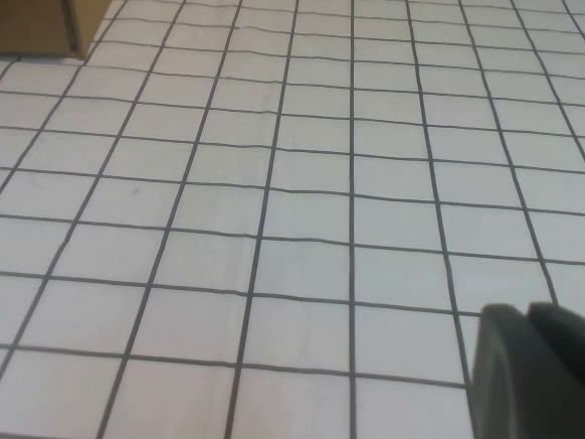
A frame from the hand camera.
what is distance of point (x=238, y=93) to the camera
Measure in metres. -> 0.403
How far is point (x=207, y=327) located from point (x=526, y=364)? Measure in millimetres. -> 188
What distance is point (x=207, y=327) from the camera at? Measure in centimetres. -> 26.2
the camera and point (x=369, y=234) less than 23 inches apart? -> yes
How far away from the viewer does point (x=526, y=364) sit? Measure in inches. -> 3.5
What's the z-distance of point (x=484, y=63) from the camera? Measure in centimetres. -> 44.7
